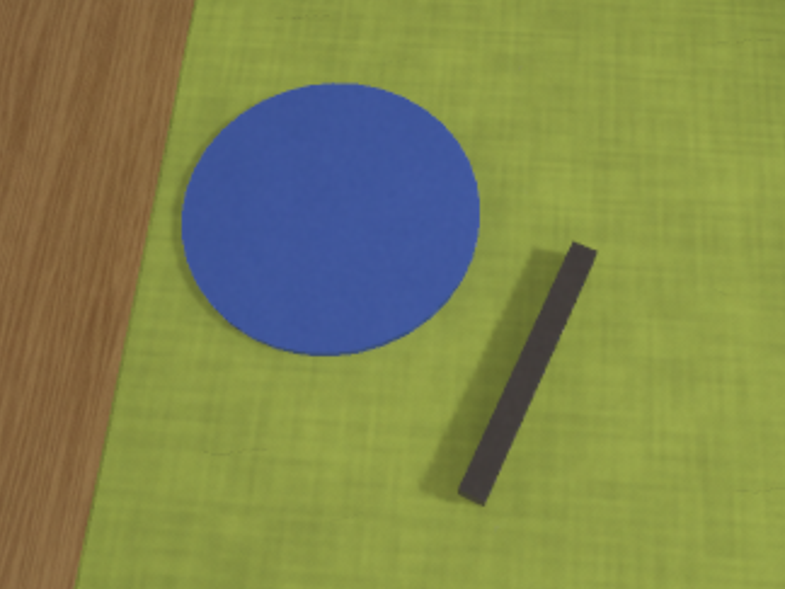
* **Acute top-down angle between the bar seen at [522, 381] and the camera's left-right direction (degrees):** 64
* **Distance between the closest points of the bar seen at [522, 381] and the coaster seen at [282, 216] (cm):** 2.9
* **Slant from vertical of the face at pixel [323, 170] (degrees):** 90
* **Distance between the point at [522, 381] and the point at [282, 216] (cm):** 10.2
